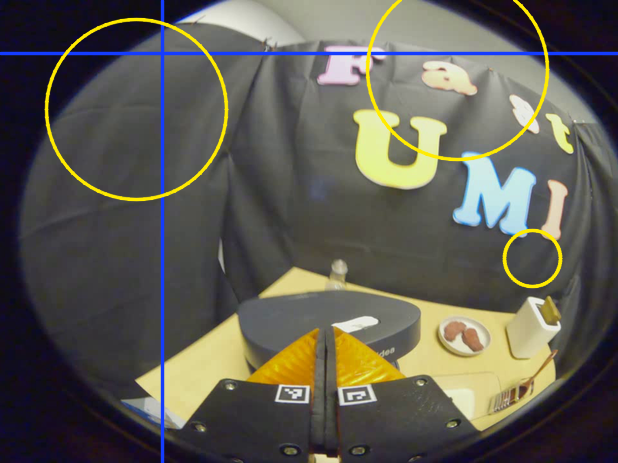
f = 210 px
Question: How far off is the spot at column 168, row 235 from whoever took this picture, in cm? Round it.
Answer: 67

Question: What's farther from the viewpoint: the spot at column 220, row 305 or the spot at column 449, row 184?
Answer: spot at column 220, row 305

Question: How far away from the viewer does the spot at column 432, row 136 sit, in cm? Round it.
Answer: 58

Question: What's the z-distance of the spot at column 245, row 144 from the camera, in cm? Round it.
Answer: 82

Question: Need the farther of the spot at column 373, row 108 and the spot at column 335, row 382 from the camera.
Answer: spot at column 373, row 108

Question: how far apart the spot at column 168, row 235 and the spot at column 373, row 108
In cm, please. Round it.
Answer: 97

